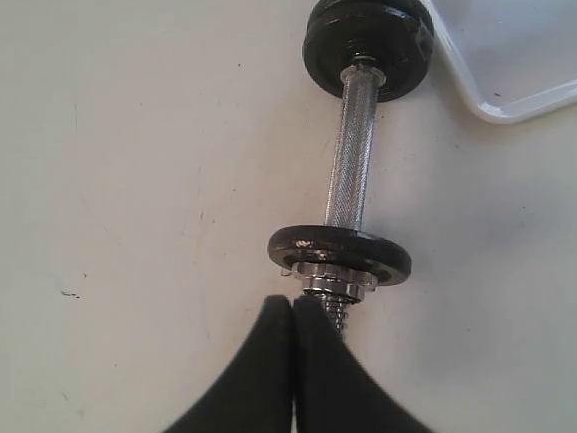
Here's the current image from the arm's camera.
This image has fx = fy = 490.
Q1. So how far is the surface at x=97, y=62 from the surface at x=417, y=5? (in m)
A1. I'd say 0.271 metres.

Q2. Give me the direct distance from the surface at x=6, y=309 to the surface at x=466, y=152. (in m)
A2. approx 0.363 metres

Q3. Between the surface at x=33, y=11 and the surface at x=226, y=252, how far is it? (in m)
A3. It's about 0.285 metres.

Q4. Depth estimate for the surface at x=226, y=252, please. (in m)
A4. Close to 0.375 metres.

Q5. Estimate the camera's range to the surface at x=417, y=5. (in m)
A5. Estimated at 0.310 metres.

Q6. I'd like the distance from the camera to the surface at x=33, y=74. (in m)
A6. Depth: 0.420 metres.

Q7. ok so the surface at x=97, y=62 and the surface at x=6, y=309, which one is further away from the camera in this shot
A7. The surface at x=97, y=62 is more distant.

